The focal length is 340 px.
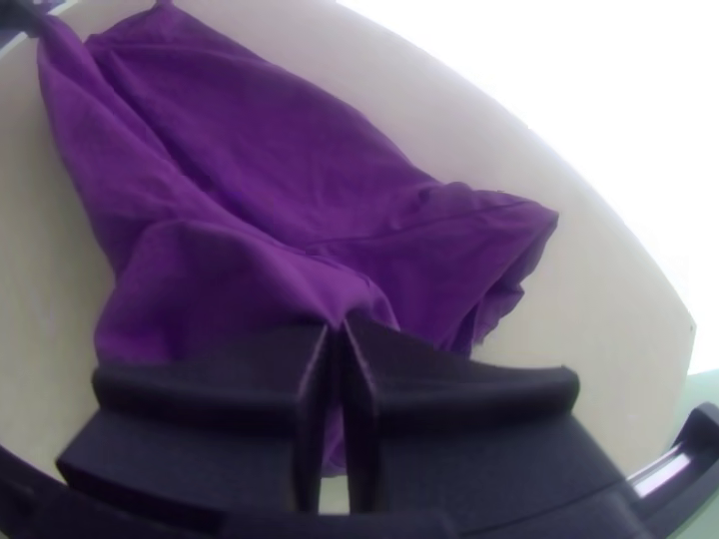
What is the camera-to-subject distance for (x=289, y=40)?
0.342 meters

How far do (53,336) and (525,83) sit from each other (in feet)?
2.144

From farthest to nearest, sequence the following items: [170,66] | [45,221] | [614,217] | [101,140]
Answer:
1. [614,217]
2. [170,66]
3. [45,221]
4. [101,140]

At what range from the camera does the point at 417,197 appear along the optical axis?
23.8 centimetres

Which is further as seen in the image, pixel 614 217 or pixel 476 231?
pixel 614 217

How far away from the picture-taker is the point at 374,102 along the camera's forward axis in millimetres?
327

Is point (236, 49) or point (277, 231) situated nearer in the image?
point (277, 231)

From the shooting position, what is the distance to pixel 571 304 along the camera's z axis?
0.291 m

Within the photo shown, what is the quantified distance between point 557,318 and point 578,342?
0.037 metres

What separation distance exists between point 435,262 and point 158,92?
30.3cm

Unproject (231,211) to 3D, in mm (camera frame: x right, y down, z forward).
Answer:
(-95, -42, 239)

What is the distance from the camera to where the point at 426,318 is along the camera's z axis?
208mm

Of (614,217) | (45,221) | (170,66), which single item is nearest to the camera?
(45,221)

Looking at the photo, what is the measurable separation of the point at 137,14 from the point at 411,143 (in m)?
0.425

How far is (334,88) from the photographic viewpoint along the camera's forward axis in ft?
1.064

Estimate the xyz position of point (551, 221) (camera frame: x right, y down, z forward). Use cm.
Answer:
(13.8, -3.1, 21.7)

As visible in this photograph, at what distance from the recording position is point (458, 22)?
40.6 cm

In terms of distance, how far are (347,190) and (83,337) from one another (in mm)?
254

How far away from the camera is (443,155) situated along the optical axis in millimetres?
318

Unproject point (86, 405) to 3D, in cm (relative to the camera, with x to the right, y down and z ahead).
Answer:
(-21.5, 12.0, 19.5)

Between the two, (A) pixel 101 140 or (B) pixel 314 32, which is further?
(B) pixel 314 32

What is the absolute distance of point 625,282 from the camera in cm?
31.3
